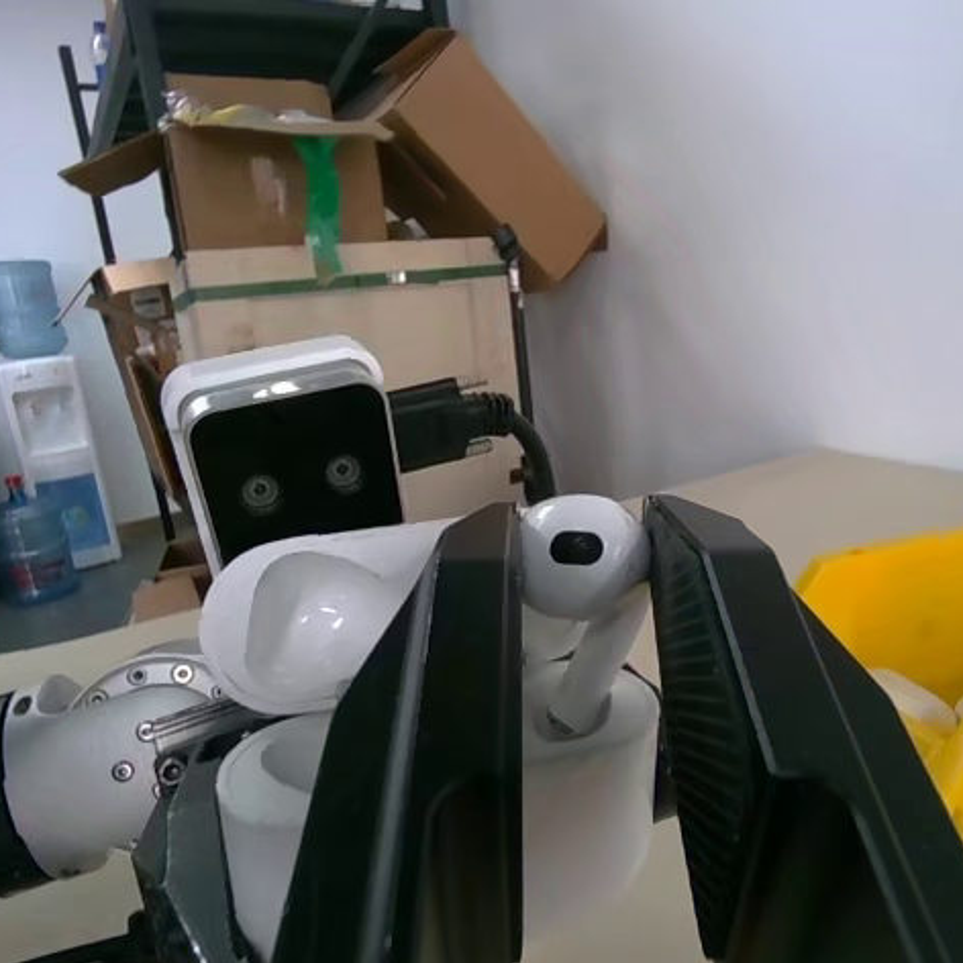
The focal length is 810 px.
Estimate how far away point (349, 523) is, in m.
0.18
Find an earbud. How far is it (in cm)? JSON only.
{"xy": [584, 545], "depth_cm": 9.3}
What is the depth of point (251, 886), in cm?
9.3
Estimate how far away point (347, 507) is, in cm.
18.3
